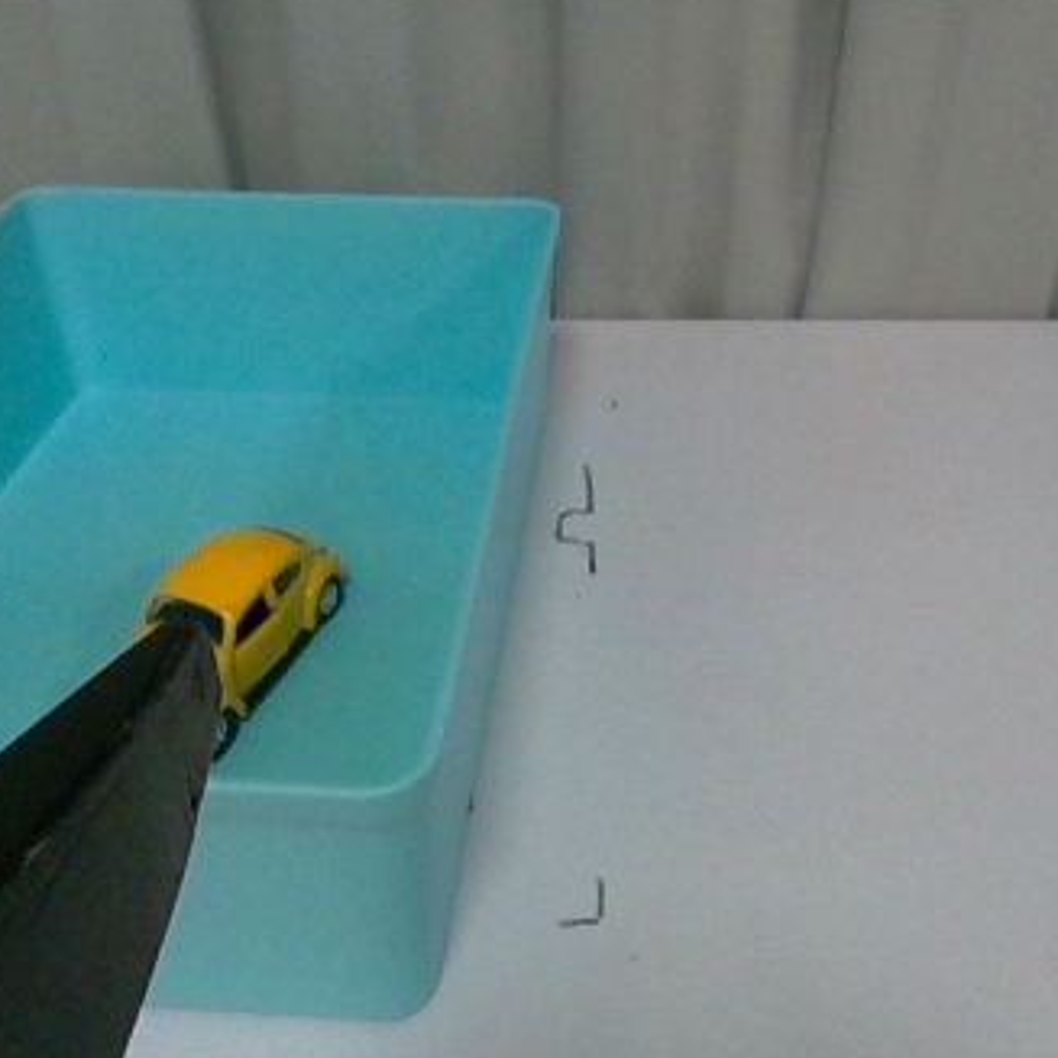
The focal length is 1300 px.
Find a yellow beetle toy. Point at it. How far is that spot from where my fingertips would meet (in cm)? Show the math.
Where the fingertips would meet: at (710, 630), depth ≈ 10.2 cm
Yellow beetle toy: at (247, 603), depth ≈ 40.3 cm
Forward = object depth - fingertip depth = 40.3 - 10.2 = 30.1 cm
Right of the fingertips ≈ -11.8 cm
Down from the fingertips ≈ 5.5 cm
Straight-line distance = √(forward² + right² + down²) = √(30.1² + (-11.8)² + 5.5²) = 32.8 cm
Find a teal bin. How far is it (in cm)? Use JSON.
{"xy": [490, 535], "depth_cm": 37.1}
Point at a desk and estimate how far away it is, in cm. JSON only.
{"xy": [1020, 603], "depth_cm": 48.7}
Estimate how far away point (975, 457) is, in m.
0.577
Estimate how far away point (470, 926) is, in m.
0.366
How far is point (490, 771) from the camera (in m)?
0.412
